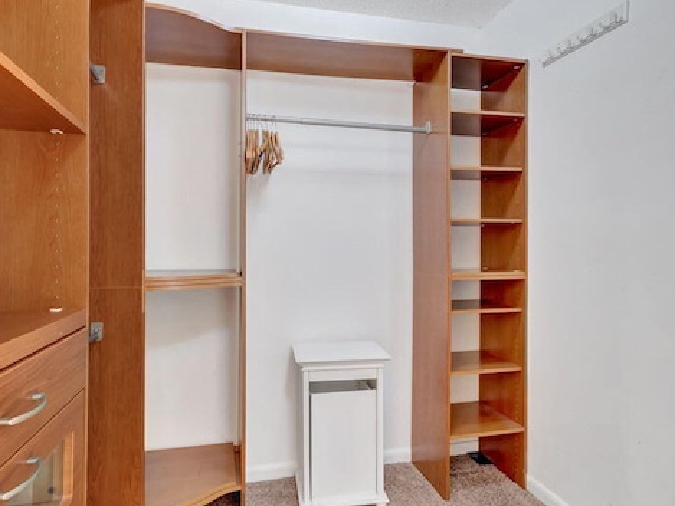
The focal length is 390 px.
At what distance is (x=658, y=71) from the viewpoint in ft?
4.69

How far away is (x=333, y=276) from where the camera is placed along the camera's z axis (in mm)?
2192

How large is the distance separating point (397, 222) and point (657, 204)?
1162mm

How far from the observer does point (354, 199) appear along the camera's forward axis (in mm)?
2218

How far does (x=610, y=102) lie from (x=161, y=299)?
2207 mm

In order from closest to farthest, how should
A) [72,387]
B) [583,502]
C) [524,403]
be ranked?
1. [72,387]
2. [583,502]
3. [524,403]

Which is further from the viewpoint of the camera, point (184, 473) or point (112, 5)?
point (184, 473)

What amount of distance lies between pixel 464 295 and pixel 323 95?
1414 millimetres

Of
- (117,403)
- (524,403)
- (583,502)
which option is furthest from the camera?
(524,403)

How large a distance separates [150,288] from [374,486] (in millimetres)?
1419

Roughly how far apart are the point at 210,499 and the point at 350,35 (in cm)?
244

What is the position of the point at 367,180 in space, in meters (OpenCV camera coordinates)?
(0.17, -0.42, 2.23)

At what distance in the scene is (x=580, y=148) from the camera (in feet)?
5.76

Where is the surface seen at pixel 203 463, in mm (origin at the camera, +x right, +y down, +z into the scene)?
(-647, 1016, 1844)

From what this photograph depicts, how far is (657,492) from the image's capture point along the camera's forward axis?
1416mm

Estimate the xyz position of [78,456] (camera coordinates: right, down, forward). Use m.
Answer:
(-0.66, 0.51, 0.96)

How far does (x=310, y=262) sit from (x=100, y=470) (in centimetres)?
129

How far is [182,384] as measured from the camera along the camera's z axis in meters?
1.98

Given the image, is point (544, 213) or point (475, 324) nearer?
point (544, 213)

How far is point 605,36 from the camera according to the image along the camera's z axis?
1628 mm

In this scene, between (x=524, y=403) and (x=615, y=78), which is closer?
(x=615, y=78)

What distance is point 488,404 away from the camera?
7.66ft

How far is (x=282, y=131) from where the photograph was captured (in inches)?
82.3
